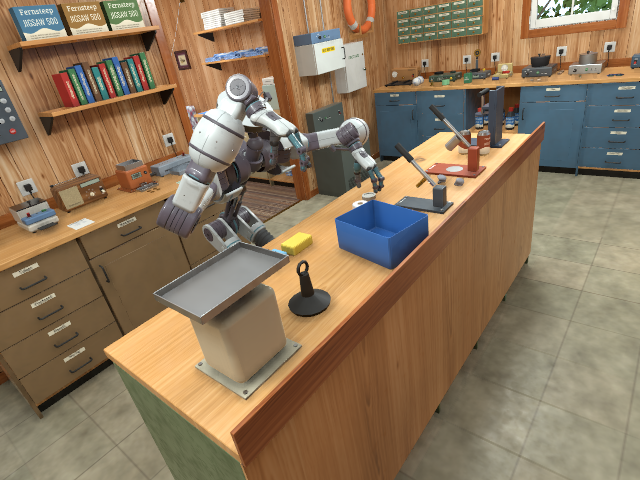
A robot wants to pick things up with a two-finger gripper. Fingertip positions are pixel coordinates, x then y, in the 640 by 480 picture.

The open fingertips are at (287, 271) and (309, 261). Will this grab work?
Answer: No

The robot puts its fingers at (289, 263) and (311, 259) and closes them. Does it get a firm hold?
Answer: No

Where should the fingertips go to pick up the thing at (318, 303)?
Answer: [[289, 275], [312, 271]]

